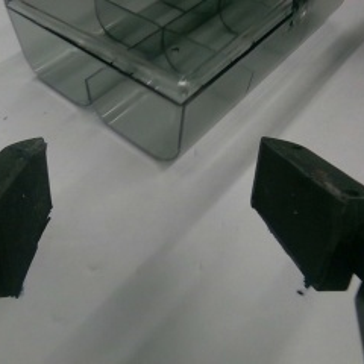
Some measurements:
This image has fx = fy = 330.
From the camera's point of view, which is nearer: the spot at pixel (208, 105) or the spot at pixel (331, 56)?
The spot at pixel (208, 105)

is the spot at pixel (170, 87) more distant from the lens than the spot at pixel (345, 169)
True or false?
False

how far away is the box at (154, 69) from the camera in this shot
I need it in mm. No need to be exact.
132mm

Need to know the nearer one: the spot at pixel (58, 100) or the spot at pixel (329, 310).
The spot at pixel (329, 310)

What's the z-distance of the spot at pixel (229, 120) from the camera? I need it in mm. No need to be exact.
190mm

